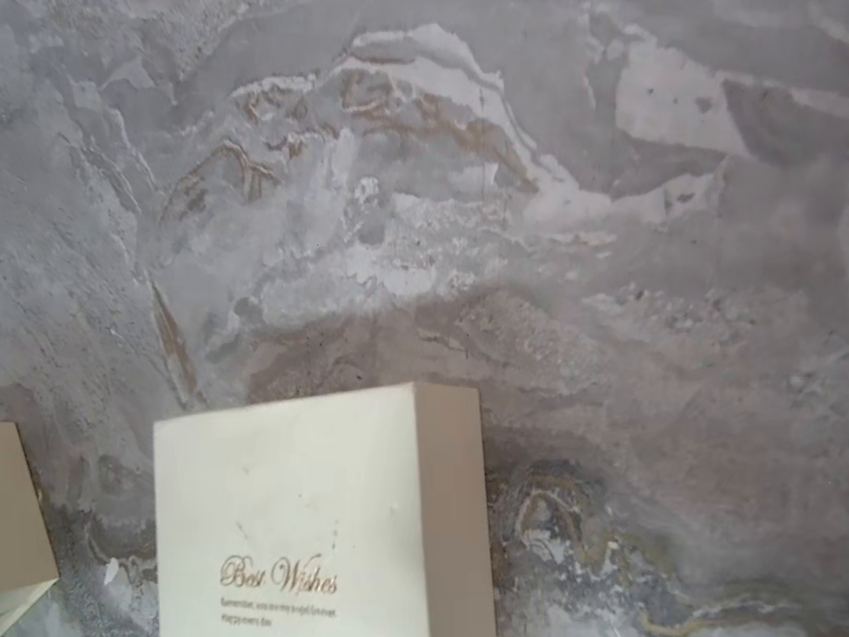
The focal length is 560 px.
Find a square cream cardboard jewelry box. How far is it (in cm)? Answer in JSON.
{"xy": [319, 500], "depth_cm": 14.1}
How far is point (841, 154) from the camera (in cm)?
12.1
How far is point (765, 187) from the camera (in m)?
0.127
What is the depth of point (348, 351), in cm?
18.3
